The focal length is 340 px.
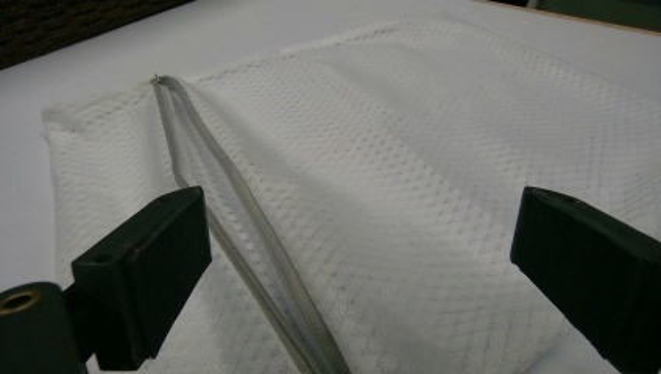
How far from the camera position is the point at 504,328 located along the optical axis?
0.138m

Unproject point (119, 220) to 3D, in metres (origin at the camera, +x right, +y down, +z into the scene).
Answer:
(-0.112, 0.018, 0.179)

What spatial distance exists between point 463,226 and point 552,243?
0.307ft

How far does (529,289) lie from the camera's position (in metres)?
0.150

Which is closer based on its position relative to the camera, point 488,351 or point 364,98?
point 488,351

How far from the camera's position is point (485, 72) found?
280mm

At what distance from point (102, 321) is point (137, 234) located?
0.017m

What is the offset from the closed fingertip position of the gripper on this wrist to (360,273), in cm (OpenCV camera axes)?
(0.5, 3.3, 4.1)

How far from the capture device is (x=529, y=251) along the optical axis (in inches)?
3.55

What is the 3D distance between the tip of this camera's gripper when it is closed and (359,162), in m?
0.098

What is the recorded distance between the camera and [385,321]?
0.138 metres

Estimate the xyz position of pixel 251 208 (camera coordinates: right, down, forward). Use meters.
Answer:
(-0.040, 0.011, 0.172)

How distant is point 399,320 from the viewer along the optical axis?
0.458 feet

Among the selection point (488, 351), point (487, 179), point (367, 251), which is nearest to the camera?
point (488, 351)

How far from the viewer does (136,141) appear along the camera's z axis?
221 mm

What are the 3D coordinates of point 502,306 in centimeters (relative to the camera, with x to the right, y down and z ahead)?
(7.4, 5.1, 14.5)

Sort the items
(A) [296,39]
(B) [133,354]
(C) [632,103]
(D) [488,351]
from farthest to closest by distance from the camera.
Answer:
1. (A) [296,39]
2. (C) [632,103]
3. (D) [488,351]
4. (B) [133,354]

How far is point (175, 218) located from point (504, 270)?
0.474ft

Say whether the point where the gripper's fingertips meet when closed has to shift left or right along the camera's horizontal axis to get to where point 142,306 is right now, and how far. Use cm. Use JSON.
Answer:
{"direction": "left", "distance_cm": 4.5}

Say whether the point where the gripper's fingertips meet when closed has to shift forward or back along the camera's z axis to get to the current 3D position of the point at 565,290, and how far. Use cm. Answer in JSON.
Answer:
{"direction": "back", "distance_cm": 3.3}

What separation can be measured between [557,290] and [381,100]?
0.632 ft

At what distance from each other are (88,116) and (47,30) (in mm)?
149

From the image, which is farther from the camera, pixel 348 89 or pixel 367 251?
pixel 348 89

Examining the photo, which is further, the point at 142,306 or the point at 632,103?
the point at 632,103

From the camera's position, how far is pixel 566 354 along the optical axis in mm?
134

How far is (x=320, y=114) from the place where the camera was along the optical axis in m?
0.242

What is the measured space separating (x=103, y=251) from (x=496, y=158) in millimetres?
209
